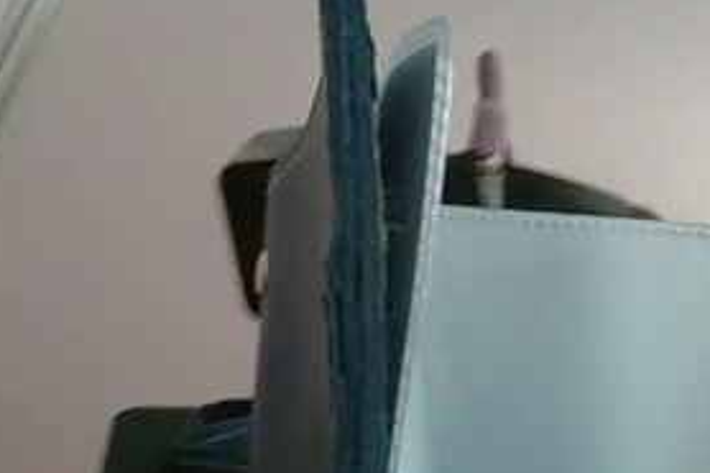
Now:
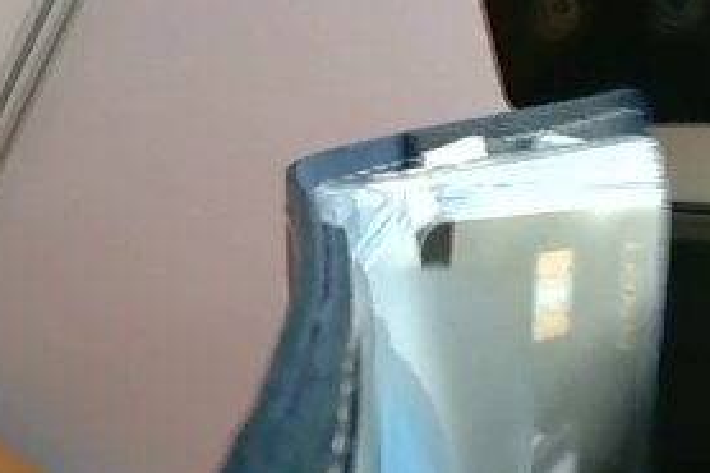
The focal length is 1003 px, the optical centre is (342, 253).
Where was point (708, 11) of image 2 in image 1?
moved
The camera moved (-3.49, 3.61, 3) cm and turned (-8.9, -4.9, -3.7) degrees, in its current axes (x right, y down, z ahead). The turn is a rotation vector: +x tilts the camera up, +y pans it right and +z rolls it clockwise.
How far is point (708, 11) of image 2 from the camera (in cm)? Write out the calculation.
In image 1: it moved, so can't triangulate
Estimated depth ~ 14.8 cm
